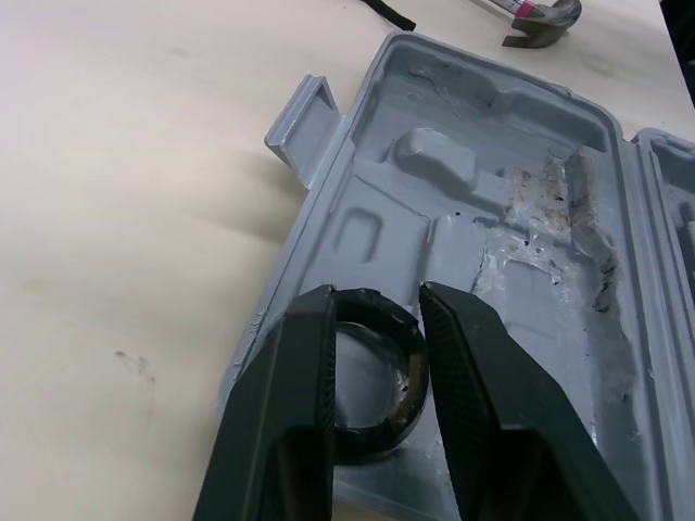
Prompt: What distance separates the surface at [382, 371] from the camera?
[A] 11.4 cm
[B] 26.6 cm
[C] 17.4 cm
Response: A

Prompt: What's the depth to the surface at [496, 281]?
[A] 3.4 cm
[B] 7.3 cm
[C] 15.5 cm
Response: C

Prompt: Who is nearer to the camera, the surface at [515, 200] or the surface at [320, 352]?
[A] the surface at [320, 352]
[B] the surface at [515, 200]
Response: A

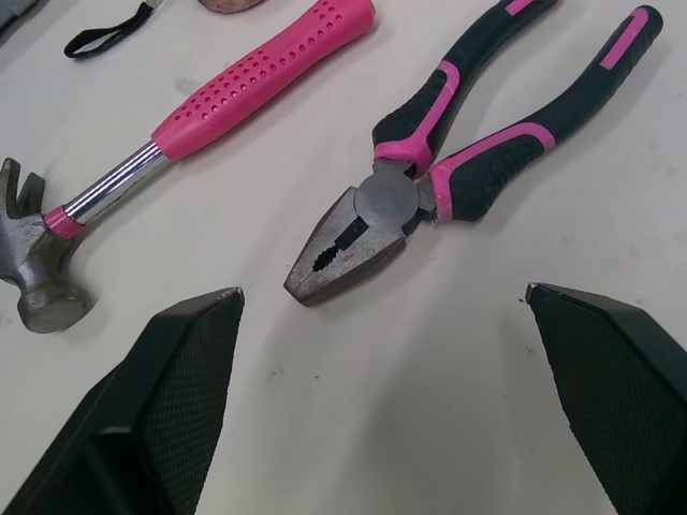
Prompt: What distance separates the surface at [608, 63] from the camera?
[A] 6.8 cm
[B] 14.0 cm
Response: B

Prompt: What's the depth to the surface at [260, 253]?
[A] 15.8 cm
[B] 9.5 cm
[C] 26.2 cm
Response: A

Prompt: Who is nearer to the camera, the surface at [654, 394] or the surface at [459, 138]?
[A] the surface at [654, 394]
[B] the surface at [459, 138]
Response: A

